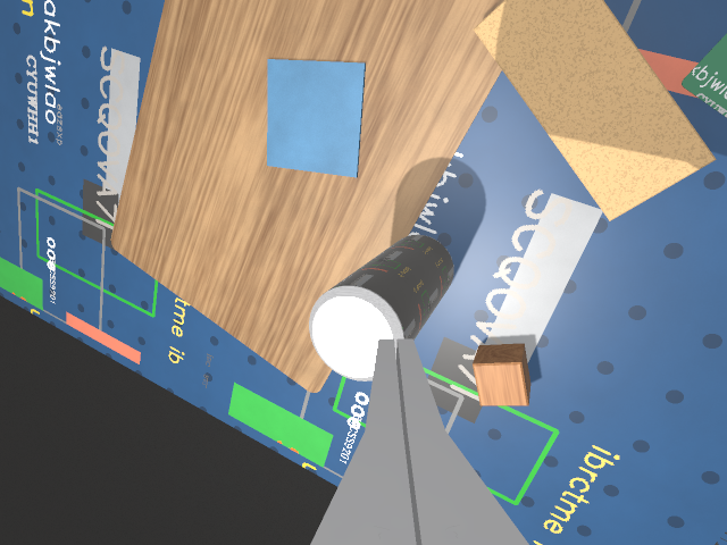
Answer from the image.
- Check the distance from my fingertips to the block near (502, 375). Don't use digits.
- One hundred ninety-two millimetres.
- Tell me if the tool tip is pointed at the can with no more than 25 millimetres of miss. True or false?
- False.
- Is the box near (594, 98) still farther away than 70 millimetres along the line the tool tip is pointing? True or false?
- True.
